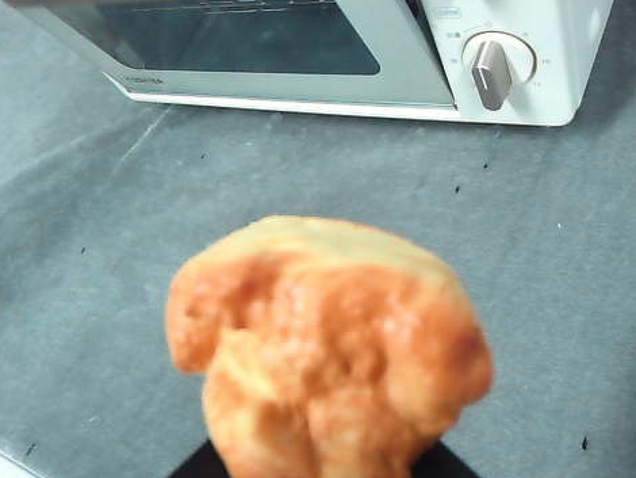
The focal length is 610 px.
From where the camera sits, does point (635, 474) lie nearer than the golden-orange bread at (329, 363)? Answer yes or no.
no
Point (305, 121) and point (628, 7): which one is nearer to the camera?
point (628, 7)
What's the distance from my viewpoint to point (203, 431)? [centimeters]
around 36.1cm
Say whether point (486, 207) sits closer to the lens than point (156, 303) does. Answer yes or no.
yes
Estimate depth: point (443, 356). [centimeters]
around 7.9cm
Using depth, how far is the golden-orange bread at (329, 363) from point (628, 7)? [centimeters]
around 39.7cm
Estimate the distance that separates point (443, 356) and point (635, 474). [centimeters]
around 23.6cm
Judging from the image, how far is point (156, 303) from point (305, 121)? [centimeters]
around 17.1cm
